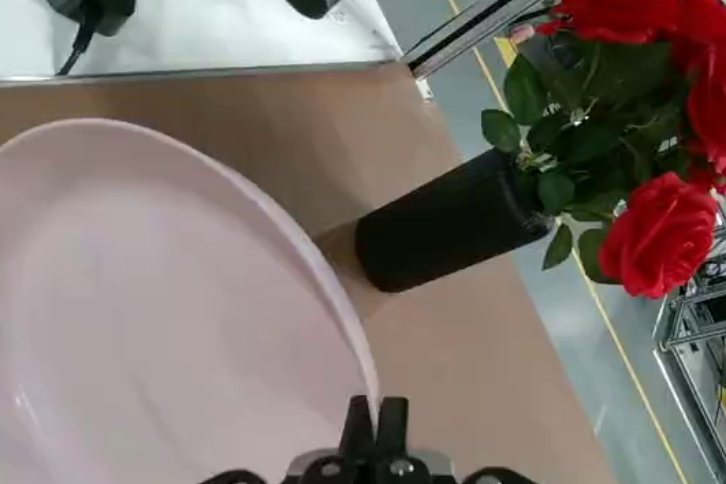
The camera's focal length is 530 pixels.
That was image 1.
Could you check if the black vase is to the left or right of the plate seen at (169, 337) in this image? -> right
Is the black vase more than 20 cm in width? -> No.
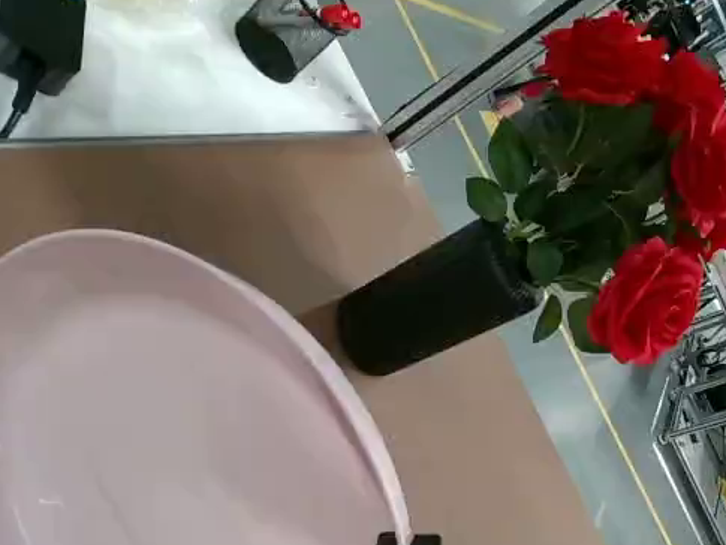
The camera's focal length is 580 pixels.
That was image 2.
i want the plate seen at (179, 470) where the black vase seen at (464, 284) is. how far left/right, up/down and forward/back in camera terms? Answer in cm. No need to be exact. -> right 10, up 10 and forward 31
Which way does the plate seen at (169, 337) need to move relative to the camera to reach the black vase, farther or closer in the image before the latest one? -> farther
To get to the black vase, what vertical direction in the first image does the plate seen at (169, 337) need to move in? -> up
